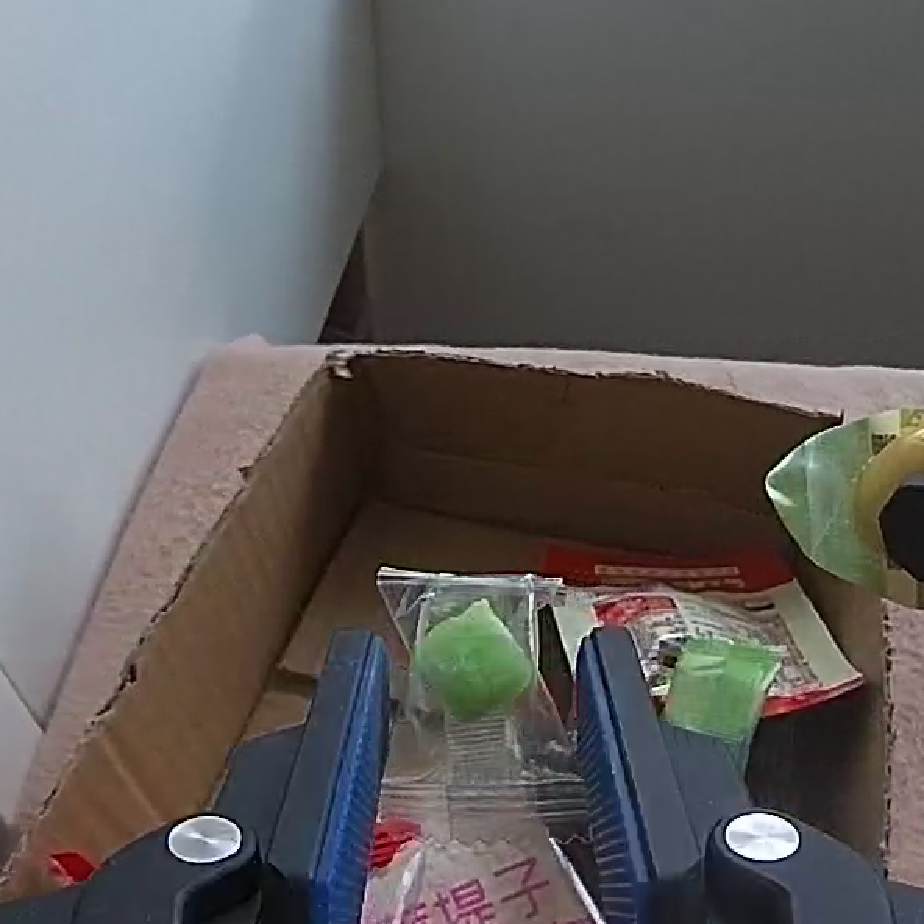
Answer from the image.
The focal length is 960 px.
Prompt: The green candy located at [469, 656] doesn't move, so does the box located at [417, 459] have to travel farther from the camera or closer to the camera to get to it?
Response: Closer

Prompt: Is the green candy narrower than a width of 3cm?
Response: Yes

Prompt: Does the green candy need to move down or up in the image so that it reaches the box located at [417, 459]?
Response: Up

